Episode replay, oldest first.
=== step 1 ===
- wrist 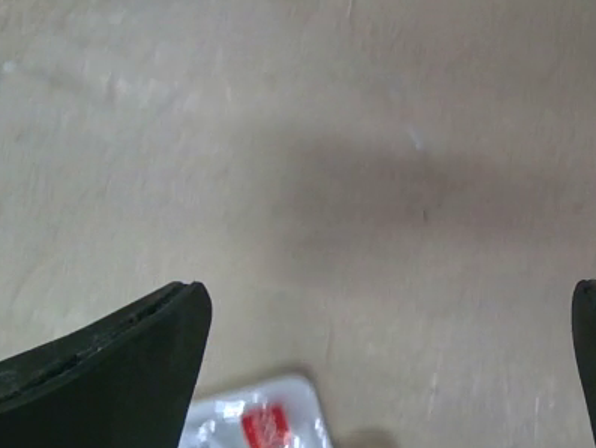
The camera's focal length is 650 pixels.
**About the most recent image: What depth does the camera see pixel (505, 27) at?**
0.174 m

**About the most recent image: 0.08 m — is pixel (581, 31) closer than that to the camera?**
no

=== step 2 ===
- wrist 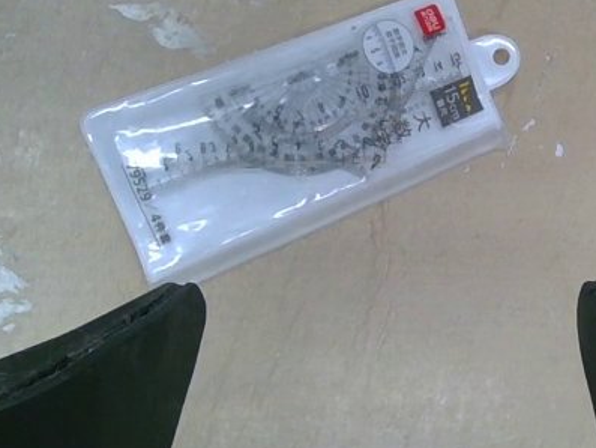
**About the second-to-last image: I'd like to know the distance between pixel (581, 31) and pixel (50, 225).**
0.164 m

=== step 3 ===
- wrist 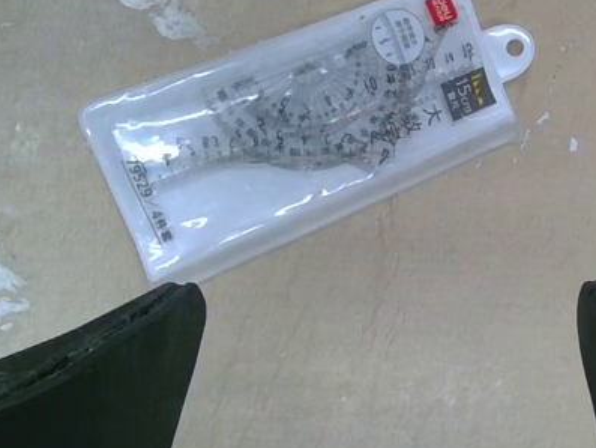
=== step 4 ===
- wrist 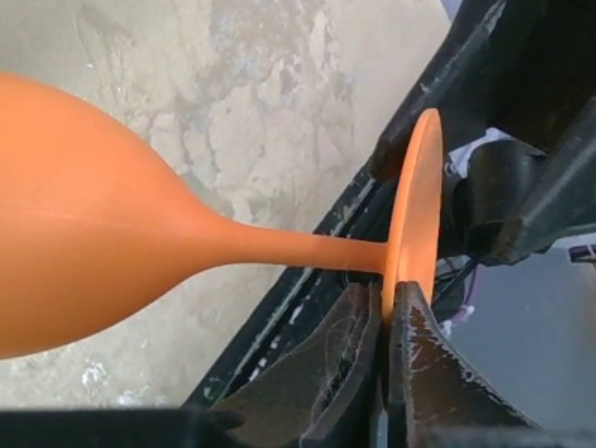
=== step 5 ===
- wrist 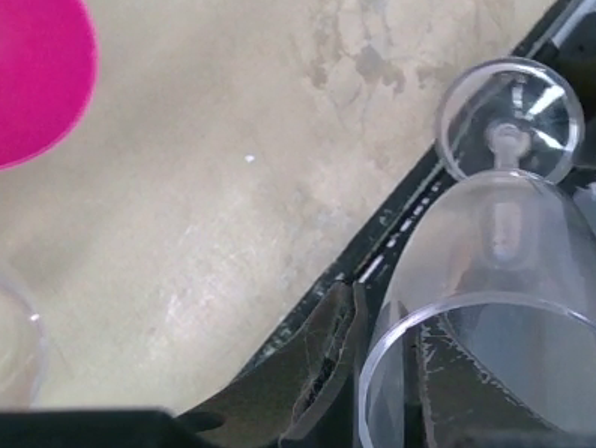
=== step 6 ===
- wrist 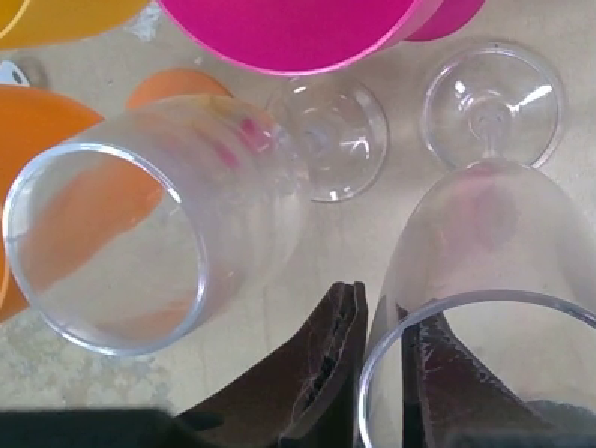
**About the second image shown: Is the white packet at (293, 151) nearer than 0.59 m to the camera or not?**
yes

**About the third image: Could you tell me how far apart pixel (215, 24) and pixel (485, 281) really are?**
0.168 m

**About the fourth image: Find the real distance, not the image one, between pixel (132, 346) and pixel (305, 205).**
0.164 m

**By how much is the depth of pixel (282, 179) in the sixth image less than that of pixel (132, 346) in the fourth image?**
0.168 m

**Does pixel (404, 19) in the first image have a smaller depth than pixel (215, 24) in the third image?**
yes

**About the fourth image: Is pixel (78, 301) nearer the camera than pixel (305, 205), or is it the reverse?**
pixel (78, 301)

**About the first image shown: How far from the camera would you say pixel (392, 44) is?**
0.179 m

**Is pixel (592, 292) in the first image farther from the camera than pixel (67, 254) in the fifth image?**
no

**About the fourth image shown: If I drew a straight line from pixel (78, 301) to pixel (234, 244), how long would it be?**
0.035 m

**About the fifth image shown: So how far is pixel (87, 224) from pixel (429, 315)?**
0.317 m

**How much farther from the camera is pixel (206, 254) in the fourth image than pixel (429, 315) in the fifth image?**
0.040 m

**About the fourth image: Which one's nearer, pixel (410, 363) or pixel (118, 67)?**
pixel (410, 363)

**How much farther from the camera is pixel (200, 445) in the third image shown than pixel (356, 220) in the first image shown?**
0.098 m

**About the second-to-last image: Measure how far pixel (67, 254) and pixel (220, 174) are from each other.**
0.101 m

